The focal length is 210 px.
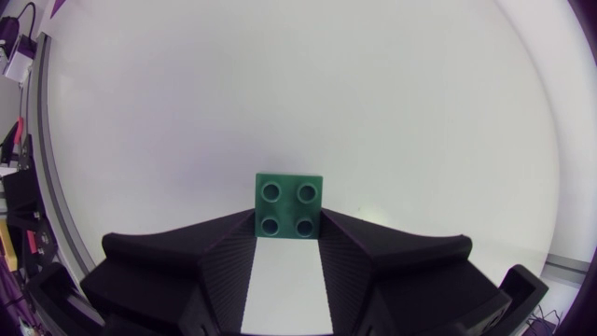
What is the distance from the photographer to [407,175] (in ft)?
0.526

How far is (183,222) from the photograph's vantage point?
0.489 ft

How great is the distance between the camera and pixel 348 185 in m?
0.157

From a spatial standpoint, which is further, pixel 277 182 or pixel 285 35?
pixel 285 35

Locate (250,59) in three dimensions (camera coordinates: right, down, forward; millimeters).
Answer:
(-33, -82, 161)

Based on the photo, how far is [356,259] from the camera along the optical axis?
5.1cm

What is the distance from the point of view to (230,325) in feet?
0.197

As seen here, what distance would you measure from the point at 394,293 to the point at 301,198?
0.068 meters

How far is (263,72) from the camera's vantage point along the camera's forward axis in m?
0.161

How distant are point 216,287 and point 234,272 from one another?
0.058 ft

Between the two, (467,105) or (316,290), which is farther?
(467,105)

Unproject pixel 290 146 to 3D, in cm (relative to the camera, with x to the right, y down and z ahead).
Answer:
(0.0, -0.8, 15.7)

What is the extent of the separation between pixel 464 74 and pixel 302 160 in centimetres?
22.2

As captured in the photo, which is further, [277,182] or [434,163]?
[434,163]

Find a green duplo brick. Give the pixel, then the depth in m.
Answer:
[290,206], 0.099 m

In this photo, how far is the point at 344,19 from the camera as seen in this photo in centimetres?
16.9

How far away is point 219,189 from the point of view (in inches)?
6.00

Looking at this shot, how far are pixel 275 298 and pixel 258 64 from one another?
0.194 m
